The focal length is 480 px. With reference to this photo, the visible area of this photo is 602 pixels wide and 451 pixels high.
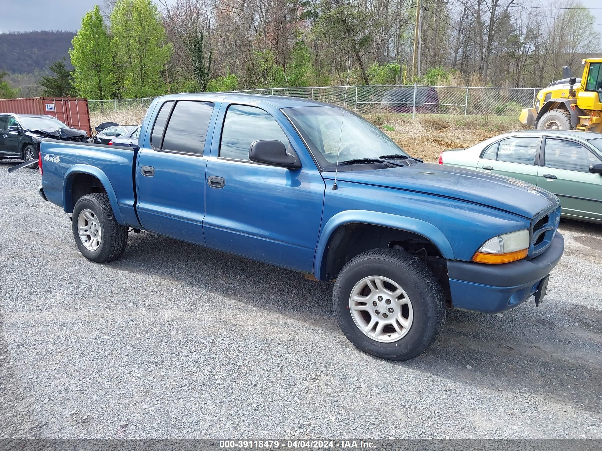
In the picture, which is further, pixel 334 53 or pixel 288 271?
pixel 334 53

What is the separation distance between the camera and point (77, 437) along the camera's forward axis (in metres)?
2.68

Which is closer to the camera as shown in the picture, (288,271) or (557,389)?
(557,389)

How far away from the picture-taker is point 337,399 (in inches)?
121

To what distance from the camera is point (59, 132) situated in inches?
584

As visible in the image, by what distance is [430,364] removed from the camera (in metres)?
3.54

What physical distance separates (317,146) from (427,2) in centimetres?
4089

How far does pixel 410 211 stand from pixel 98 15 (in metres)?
49.4

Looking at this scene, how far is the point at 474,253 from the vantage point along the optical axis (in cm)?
315

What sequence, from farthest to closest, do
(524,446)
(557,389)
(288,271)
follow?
(288,271) → (557,389) → (524,446)

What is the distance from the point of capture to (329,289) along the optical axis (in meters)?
5.03

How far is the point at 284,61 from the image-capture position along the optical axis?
38.5 metres

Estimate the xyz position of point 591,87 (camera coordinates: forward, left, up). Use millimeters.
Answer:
(14234, -8567, 4065)

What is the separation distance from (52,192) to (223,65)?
1488 inches

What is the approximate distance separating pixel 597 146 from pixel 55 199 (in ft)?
25.2

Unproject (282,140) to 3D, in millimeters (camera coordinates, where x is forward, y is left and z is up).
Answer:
(4043, 153, 713)

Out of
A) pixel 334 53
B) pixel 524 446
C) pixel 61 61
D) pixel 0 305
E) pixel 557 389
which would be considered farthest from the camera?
pixel 61 61

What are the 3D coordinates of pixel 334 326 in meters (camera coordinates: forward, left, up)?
(4.15, -0.29, -0.87)

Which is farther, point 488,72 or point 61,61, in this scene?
point 61,61

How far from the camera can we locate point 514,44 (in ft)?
150

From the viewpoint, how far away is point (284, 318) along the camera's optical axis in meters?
4.28

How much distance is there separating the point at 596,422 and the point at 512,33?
164 ft

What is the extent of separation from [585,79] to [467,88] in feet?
24.7
